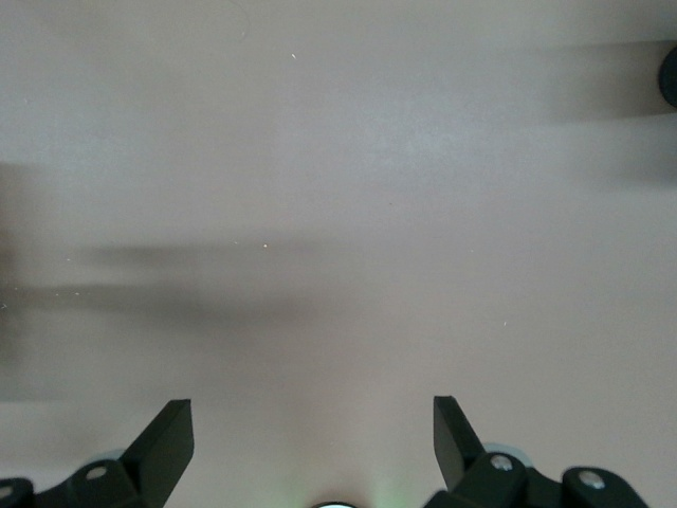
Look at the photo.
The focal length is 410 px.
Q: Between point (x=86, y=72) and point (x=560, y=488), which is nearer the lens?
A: Point (x=560, y=488).
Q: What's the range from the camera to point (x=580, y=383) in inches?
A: Approx. 25.7in.
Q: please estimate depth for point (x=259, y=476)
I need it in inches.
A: Approx. 27.6in.
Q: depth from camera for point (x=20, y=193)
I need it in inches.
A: Approx. 24.4in.
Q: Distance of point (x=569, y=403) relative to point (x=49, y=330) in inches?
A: Approx. 33.7in.
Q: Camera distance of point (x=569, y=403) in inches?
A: Approx. 25.9in.
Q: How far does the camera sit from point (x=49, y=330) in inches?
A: Approx. 26.0in.
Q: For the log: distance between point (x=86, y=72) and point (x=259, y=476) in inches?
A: Approx. 27.3in.
